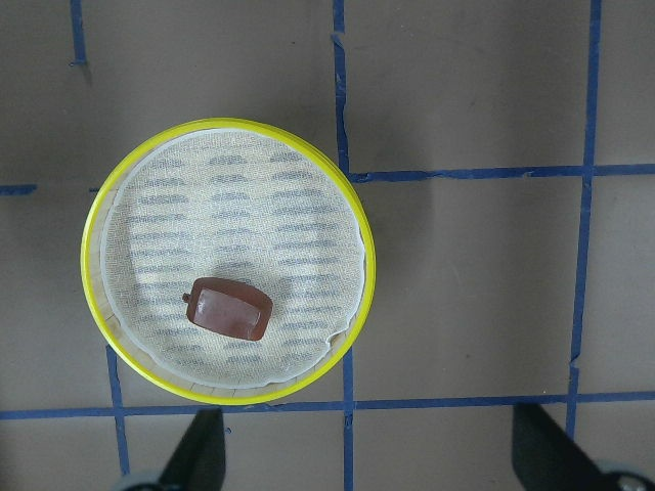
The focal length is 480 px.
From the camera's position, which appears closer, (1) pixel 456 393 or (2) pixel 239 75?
(2) pixel 239 75

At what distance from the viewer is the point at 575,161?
46.2 cm

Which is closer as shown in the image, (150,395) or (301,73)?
(301,73)

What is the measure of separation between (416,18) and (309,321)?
293mm

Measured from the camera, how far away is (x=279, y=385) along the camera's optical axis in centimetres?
38.4

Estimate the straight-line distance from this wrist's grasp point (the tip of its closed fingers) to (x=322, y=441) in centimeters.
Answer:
38.7

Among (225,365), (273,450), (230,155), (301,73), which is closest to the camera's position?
(230,155)

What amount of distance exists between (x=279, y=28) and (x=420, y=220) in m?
0.225

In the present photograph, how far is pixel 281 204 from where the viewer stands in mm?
382

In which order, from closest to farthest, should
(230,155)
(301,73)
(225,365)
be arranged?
(230,155)
(225,365)
(301,73)

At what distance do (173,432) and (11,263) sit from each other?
0.794 feet

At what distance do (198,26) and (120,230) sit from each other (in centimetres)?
20.6

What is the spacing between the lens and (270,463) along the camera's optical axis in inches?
20.47

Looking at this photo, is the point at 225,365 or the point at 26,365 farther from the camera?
the point at 26,365

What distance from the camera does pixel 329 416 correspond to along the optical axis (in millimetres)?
510

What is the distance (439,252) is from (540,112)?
6.46 inches

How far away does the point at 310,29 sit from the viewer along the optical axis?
0.441 metres

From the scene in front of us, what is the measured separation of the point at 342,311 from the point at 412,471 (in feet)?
0.801

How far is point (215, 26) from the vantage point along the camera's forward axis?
44.1 centimetres

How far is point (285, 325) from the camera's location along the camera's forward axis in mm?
399

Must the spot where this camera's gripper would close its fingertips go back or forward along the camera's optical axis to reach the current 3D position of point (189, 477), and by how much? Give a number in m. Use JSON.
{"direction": "back", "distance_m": 0.049}

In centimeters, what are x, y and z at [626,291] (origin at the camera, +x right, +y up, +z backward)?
(30.3, -4.6, -48.5)

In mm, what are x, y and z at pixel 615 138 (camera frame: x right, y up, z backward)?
(276, 103, -458)

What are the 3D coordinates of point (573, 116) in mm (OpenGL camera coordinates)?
(233, 124, -454)

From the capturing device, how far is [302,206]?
15.04 inches

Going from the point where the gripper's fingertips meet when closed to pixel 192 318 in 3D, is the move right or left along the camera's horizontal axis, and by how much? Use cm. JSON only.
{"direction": "left", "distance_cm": 11.6}

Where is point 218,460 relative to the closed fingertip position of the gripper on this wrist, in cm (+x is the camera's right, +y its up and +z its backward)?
(-4.4, -0.5, 2.2)
